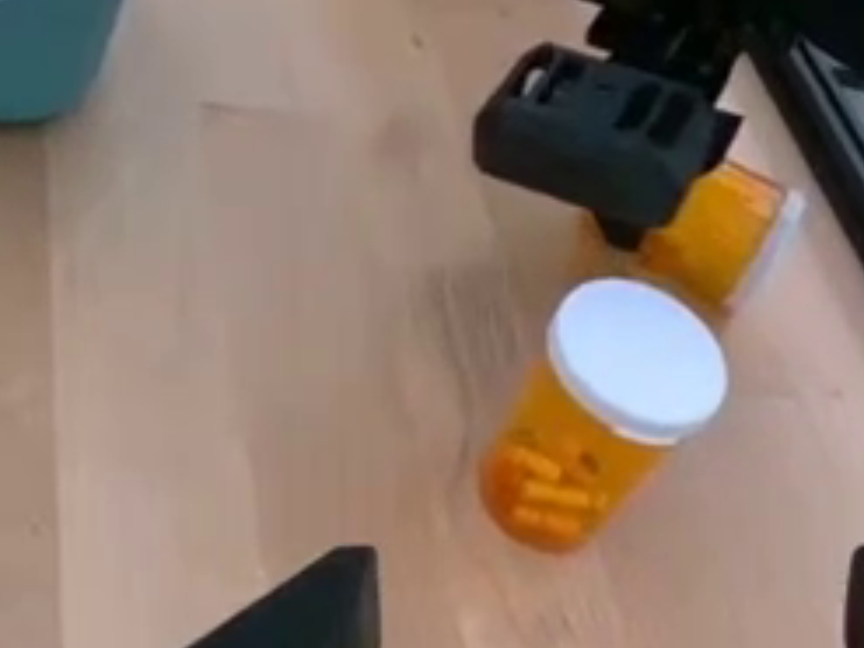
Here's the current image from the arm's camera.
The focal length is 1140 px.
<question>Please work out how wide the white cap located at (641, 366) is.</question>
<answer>4 cm</answer>
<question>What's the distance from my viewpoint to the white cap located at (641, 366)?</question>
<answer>Depth: 27 cm.</answer>
